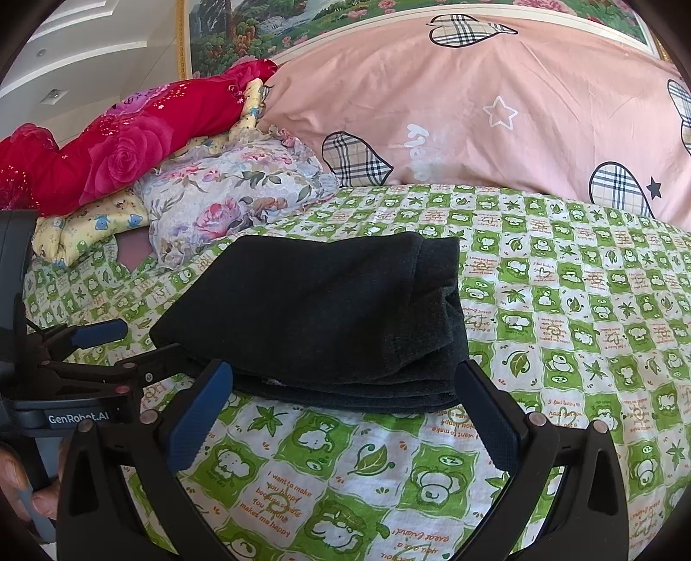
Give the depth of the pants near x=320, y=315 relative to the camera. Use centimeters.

17.0

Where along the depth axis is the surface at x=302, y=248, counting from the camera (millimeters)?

224

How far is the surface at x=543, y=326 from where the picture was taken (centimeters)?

19.0

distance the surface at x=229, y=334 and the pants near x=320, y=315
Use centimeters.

6.8

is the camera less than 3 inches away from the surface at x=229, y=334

no

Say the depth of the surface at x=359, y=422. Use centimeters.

15.6

